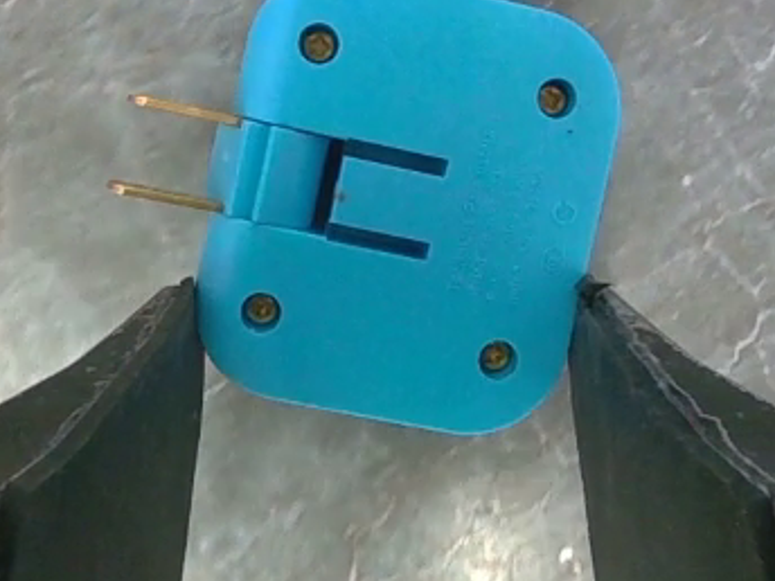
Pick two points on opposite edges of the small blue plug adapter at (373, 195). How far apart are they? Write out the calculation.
Actual size ≈ 5.8 cm
Edges: (213, 157), (592, 247)
Size in the image = √((592 - 213)² + (247 - 157)²) = 390 px
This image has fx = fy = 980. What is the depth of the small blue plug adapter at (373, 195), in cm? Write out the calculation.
Distance = focal length × actual size / size in the image = 980 × 5.8 / 390 = 14.6 cm
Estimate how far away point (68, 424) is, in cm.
9.1
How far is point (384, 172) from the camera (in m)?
0.141
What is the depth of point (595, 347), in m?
0.124
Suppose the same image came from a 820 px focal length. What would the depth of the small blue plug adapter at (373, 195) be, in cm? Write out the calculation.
Distance = focal length × actual size / size in the image = 820 × 5.8 / 390 = 12.2 cm
